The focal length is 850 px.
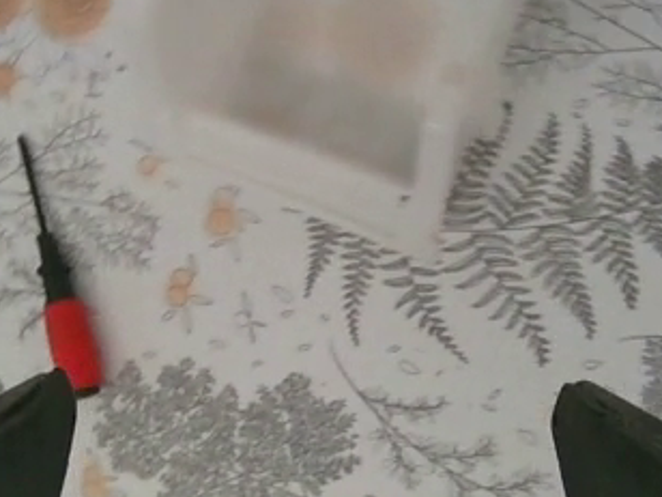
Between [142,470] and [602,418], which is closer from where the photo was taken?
[602,418]

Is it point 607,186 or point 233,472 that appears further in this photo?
point 233,472

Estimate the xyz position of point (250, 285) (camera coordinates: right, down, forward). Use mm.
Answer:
(-33, 15, 349)

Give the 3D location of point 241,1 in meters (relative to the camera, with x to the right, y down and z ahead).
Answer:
(-0.036, -0.098, 0.340)

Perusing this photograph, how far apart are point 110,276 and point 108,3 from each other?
0.121 m

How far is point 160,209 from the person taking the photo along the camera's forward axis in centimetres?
36.5

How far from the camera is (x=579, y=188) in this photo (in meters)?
0.311

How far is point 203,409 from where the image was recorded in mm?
353

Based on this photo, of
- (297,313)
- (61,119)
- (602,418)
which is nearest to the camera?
(602,418)

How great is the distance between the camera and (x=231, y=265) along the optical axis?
0.353m

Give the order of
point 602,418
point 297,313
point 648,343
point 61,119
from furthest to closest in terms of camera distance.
1. point 61,119
2. point 297,313
3. point 648,343
4. point 602,418

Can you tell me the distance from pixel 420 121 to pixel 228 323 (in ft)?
0.372

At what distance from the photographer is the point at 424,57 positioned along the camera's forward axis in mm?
330

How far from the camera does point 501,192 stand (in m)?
0.319

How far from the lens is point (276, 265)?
0.346 m

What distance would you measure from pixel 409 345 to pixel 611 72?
125mm

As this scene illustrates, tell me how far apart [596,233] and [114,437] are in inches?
8.60

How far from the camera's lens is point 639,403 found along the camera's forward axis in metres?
0.300

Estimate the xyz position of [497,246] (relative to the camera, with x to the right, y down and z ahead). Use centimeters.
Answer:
(6.2, -0.1, 31.9)

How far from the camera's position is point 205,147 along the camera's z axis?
315 mm

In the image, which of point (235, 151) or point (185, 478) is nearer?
point (235, 151)

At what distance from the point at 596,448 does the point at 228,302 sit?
24.1 centimetres
